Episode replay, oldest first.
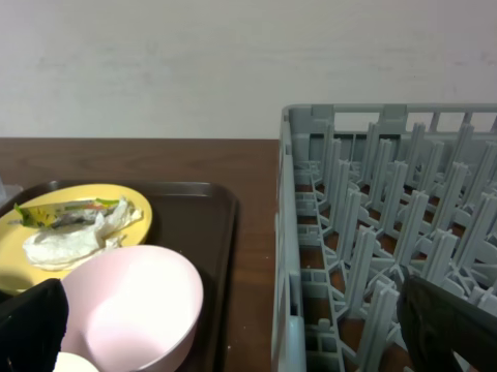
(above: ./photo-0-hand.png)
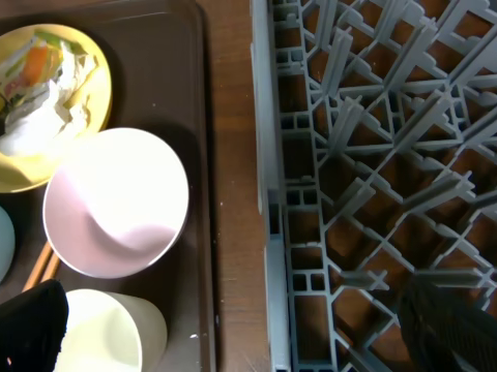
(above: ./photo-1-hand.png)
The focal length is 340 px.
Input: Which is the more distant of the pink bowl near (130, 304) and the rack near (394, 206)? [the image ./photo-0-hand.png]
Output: the rack
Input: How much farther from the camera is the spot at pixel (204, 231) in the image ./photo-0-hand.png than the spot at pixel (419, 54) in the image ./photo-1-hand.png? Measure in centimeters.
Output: 13.9 cm
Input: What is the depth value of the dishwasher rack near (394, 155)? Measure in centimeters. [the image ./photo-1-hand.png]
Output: 28.7 cm
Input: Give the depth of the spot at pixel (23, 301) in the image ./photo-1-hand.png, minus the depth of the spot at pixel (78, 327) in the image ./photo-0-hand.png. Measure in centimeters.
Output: -18.0 cm
